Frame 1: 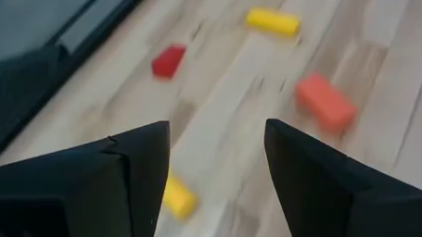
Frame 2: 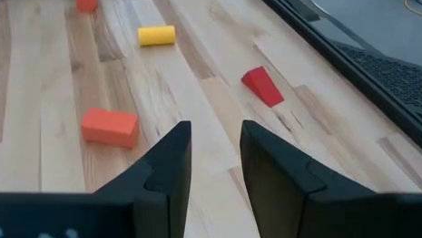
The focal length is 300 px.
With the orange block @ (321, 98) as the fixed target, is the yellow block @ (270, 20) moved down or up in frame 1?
Down
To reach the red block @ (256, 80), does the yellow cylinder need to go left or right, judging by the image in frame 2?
Right
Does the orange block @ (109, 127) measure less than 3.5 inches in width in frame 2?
Yep
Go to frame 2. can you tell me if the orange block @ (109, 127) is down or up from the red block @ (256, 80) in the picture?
Down
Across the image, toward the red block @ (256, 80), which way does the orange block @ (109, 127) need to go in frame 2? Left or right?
Right
